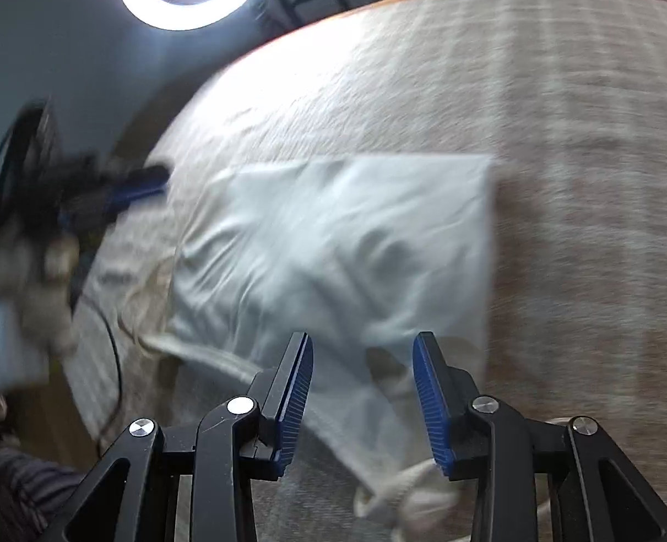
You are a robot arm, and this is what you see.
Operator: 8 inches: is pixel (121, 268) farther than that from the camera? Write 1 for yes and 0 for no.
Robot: 1
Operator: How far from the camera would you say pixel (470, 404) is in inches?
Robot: 2.9 inches.
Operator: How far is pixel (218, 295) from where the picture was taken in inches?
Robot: 8.2 inches.
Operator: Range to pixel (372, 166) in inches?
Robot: 7.1 inches.
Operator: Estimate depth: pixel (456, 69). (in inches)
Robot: 8.0 inches.
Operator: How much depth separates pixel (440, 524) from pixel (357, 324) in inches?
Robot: 2.0 inches.
